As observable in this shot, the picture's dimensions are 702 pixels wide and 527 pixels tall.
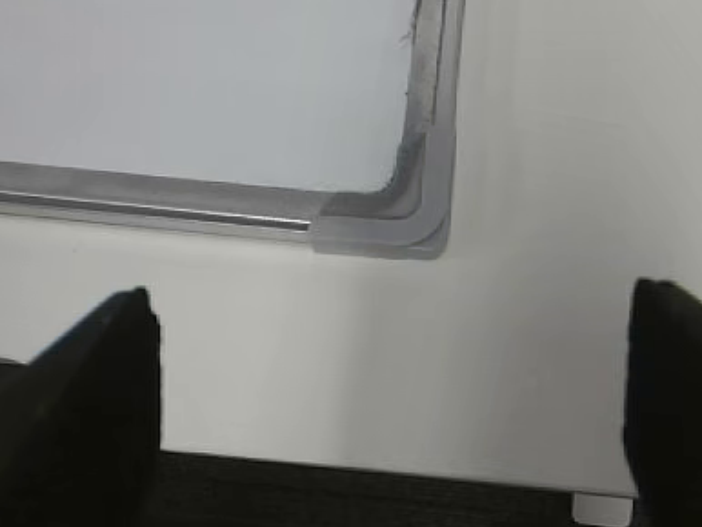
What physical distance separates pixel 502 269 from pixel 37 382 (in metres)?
0.243

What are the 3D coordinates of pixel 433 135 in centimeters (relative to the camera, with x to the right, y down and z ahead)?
(3.1, -4.7, 32.7)

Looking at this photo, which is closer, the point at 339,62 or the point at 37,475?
the point at 37,475

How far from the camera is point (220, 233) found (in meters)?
0.331

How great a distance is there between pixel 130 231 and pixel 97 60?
7.2 centimetres

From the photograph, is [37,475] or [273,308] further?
[273,308]

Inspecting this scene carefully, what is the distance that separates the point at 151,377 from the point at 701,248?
0.251m

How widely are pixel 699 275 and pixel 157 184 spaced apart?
19.9 cm

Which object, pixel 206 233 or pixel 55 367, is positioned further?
pixel 206 233

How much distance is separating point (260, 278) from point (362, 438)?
67 millimetres

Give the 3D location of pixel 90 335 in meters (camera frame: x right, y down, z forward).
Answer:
(-0.029, 0.008, 0.104)

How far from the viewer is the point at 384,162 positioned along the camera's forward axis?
12.96 inches

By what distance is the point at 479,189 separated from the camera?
0.331 metres

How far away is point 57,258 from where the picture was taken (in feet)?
1.100

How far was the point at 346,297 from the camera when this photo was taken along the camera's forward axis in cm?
32.4

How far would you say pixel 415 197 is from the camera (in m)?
0.318

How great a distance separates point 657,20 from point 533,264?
11.4 cm

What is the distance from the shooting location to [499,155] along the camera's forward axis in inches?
13.14

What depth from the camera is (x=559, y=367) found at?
12.27 inches

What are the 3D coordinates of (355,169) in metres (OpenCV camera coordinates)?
(0.002, -0.035, 0.330)

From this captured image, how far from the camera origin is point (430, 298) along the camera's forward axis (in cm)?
32.1
